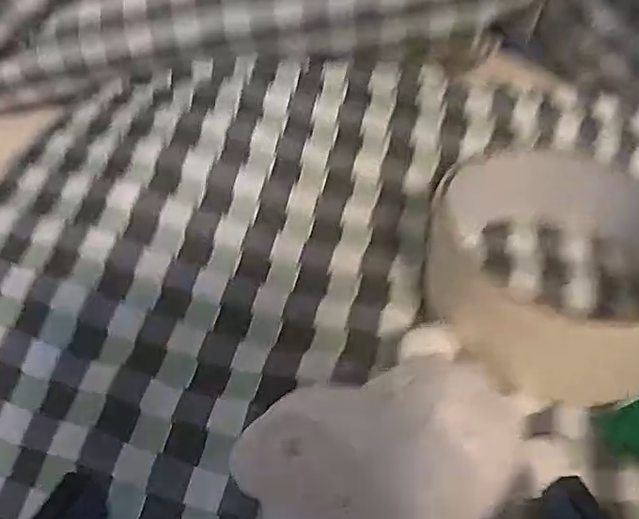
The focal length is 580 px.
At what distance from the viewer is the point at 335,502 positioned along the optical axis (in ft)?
0.35

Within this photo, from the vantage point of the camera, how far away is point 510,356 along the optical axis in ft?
0.46

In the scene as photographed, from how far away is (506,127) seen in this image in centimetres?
21.2

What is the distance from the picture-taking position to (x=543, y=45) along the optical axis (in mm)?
262

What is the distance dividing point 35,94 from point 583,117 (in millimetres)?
232

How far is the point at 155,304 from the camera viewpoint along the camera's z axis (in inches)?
6.52

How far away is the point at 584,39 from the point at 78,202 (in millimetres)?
227

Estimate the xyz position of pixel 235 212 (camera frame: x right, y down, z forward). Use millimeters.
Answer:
(-28, -16, 190)

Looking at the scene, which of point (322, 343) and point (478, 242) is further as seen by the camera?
point (478, 242)

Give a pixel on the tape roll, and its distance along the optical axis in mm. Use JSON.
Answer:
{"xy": [565, 290], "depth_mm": 173}

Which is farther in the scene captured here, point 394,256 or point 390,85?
point 390,85

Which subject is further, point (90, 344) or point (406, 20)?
point (406, 20)

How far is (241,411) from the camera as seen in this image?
146mm

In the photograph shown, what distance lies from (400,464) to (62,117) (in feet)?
0.62

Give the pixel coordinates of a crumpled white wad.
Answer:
(381,487)

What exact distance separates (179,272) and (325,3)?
4.61 inches

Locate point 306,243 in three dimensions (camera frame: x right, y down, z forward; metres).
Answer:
(-0.004, -0.005, 0.185)

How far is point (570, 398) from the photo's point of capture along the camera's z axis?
0.466 feet

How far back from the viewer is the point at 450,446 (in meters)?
0.11
